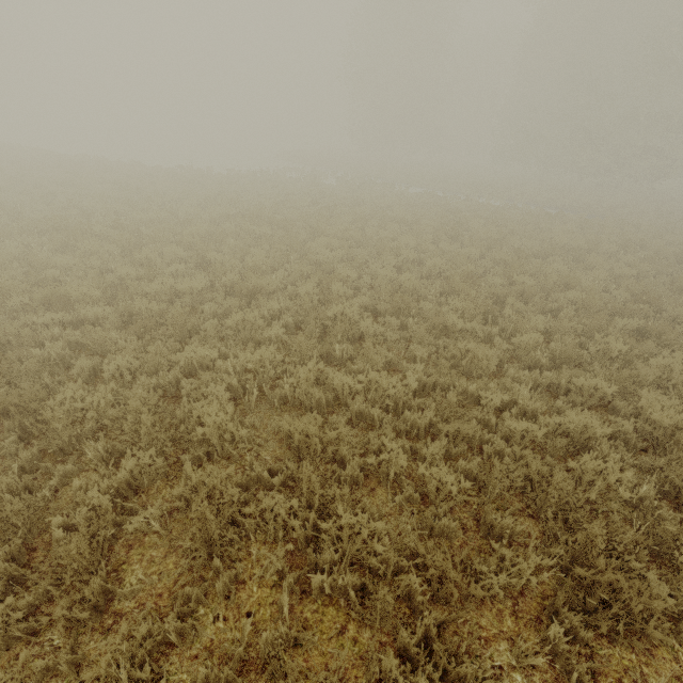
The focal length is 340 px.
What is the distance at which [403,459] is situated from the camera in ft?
13.0

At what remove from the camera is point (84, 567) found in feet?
9.54

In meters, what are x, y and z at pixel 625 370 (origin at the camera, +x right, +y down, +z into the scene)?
(4.64, 0.48, 5.57)

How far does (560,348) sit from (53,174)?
25.3m

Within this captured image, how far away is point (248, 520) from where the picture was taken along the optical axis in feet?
11.2

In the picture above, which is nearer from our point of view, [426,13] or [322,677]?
[322,677]

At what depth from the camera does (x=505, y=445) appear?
4477 millimetres

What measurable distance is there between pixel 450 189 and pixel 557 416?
26213 mm

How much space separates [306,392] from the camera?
5160 mm

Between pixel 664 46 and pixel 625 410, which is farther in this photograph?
pixel 664 46

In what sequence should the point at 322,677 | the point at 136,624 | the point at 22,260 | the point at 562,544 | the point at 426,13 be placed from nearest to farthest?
1. the point at 322,677
2. the point at 136,624
3. the point at 562,544
4. the point at 22,260
5. the point at 426,13

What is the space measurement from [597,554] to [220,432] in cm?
407

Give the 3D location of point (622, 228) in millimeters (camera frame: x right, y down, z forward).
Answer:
(14166, -5672, 17203)

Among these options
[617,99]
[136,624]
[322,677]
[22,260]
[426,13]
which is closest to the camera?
[322,677]

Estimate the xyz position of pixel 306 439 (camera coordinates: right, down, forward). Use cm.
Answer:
(-42, 117, 410)

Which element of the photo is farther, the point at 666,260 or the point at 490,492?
the point at 666,260

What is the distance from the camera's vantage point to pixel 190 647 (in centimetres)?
278
